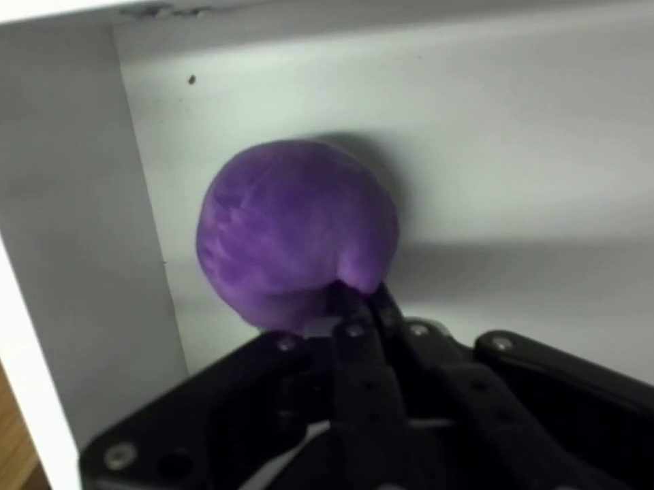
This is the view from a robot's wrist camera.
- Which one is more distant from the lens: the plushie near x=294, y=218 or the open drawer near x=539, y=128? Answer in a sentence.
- Measured from the camera, the farther of the plushie near x=294, y=218 and the open drawer near x=539, y=128 is the open drawer.
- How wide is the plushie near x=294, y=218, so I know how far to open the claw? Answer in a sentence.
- The width across the plushie near x=294, y=218 works out to 2.4 inches.
